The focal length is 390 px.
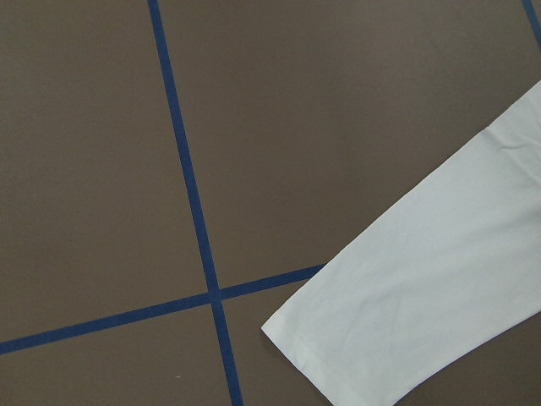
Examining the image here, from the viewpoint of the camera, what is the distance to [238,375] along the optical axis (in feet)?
1.13

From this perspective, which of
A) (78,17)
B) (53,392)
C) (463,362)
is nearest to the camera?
(53,392)

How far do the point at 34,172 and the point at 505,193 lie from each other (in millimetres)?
451

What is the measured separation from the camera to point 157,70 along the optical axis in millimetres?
387

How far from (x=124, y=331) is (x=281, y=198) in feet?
0.60

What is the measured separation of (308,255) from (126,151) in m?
0.20

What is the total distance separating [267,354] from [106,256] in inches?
6.65

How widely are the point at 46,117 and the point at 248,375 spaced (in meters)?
0.30

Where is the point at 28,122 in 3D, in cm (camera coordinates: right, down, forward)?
(-22.9, -7.8, 36.9)

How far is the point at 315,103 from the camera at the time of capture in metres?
0.39

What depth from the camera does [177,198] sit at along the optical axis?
36.7 centimetres

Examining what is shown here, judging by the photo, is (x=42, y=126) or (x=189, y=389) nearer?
(x=189, y=389)

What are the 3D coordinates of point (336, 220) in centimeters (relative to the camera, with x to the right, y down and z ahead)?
(6.3, 1.4, 37.3)

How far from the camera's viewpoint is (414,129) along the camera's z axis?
0.39 meters

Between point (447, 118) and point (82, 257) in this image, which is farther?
point (447, 118)

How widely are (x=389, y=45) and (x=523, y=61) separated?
0.15 meters

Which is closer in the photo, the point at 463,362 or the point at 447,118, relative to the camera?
the point at 463,362

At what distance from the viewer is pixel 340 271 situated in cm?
36.5

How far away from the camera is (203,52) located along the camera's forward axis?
393 mm

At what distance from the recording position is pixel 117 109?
0.38m

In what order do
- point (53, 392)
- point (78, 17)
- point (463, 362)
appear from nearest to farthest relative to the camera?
point (53, 392), point (463, 362), point (78, 17)

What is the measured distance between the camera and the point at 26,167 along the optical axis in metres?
0.36

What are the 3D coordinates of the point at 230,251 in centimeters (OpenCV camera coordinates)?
(-3.7, 4.3, 36.2)
